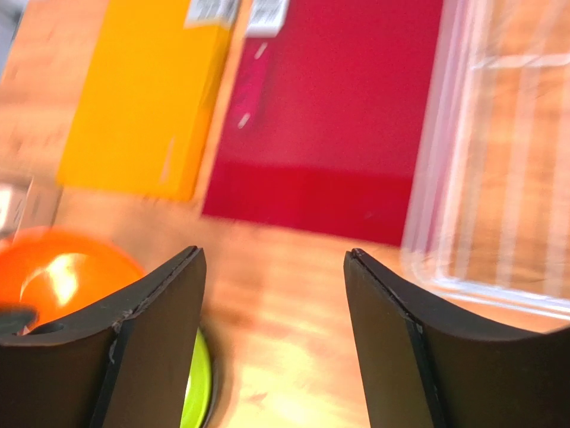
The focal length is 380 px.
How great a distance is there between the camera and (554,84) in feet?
1.074

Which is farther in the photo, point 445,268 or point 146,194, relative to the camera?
point 146,194

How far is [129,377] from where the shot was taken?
0.077 metres

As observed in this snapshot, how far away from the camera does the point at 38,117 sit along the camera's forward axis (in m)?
0.579

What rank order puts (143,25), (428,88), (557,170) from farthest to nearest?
(143,25) → (428,88) → (557,170)

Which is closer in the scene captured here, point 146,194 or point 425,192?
point 425,192

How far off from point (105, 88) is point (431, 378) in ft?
1.905

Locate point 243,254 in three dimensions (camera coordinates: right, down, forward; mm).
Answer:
(-43, 42, 395)

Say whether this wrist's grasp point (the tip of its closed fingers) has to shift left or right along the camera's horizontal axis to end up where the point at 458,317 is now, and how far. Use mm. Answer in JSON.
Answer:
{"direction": "right", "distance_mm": 41}

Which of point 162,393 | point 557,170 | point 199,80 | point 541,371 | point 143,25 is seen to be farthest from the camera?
point 143,25

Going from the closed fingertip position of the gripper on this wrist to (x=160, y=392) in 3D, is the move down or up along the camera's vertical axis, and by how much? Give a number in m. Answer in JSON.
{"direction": "down", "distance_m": 0.029}

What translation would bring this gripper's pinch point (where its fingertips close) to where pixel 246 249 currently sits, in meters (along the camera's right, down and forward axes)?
(-0.035, 0.020, 0.247)

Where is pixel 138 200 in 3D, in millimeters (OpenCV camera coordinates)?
(-181, -17, 465)

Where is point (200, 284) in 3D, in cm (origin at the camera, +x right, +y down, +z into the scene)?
(-3.2, 2.6, 14.3)

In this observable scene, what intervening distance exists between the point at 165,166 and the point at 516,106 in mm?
355

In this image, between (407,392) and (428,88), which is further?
(428,88)

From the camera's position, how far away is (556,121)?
32.0 centimetres

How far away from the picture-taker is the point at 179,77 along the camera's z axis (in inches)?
18.40

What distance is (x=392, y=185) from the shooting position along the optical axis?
0.354 meters

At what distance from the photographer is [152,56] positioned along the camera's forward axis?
0.500 m

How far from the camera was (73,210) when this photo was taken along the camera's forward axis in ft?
1.648

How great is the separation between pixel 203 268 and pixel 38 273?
0.221 meters

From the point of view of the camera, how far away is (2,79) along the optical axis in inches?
25.28

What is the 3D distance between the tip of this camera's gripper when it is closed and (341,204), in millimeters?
227

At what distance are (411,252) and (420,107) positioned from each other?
13.6 cm

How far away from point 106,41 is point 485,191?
21.43 inches

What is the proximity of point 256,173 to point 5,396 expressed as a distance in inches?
14.40
